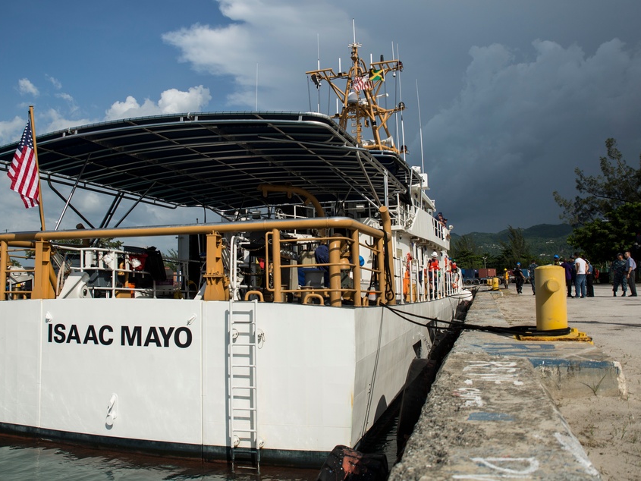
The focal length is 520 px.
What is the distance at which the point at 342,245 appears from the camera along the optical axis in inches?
306

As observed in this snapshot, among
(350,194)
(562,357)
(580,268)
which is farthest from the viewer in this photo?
(580,268)

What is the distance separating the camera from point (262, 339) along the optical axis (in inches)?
213

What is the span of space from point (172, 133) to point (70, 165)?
3008 mm

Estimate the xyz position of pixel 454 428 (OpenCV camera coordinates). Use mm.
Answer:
(791, 1114, 3093)

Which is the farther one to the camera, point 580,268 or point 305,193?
point 580,268

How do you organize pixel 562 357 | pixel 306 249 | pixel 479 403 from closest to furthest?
1. pixel 479 403
2. pixel 562 357
3. pixel 306 249

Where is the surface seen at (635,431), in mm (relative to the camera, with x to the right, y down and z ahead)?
(2159, 1309, 3607)

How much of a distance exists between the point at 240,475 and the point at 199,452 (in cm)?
56

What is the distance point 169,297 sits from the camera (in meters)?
9.32

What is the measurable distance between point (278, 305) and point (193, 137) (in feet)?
16.7

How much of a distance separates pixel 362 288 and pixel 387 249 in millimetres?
3553

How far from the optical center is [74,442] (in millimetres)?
5936

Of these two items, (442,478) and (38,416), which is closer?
(442,478)

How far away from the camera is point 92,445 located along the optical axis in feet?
19.2

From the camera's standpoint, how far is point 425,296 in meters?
11.8

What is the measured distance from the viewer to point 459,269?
2348cm

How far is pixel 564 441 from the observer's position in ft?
8.92

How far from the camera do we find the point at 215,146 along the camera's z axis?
33.4 feet

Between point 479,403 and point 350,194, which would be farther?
point 350,194

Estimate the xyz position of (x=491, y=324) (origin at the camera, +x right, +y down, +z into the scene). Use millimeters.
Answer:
(2894, 1416, 8827)

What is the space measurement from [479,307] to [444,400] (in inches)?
415

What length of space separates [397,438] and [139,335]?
125 inches
